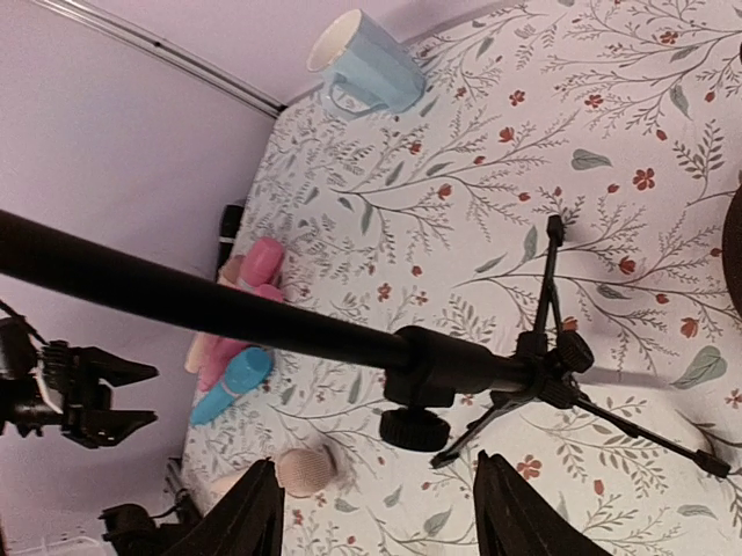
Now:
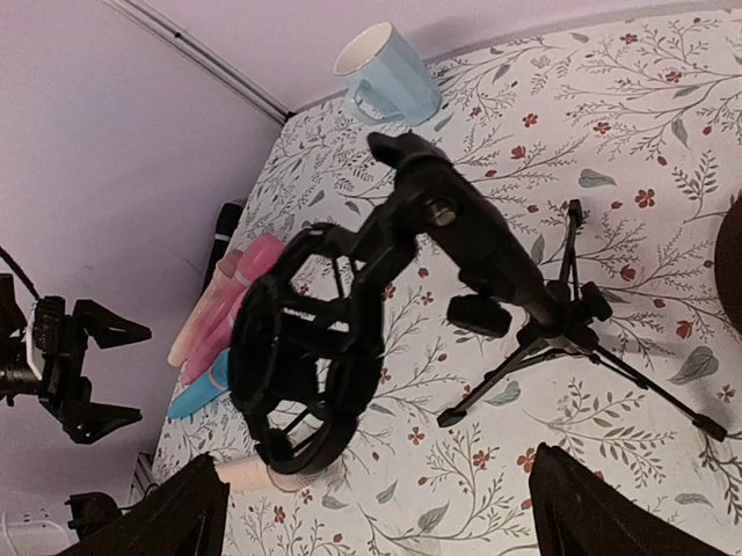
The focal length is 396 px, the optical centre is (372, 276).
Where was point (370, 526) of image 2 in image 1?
[380, 529]
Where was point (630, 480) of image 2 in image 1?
[630, 489]
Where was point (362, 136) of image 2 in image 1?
[350, 127]
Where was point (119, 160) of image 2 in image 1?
[116, 177]
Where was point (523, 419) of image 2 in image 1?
[521, 425]
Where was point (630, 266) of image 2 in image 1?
[629, 258]
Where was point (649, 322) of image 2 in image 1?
[651, 320]
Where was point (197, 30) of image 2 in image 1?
[177, 37]
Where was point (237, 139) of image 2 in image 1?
[231, 139]
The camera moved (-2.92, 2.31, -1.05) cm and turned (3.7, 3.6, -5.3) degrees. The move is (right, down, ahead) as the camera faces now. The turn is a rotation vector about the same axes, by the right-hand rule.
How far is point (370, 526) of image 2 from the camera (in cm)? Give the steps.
Same point in image 1: (380, 529)
Lens distortion: too large to triangulate
Depth by eye ≈ 27.4 cm
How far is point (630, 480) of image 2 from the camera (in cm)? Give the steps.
Same point in image 1: (630, 489)
Lens distortion: too large to triangulate
Depth by eye ≈ 17.7 cm
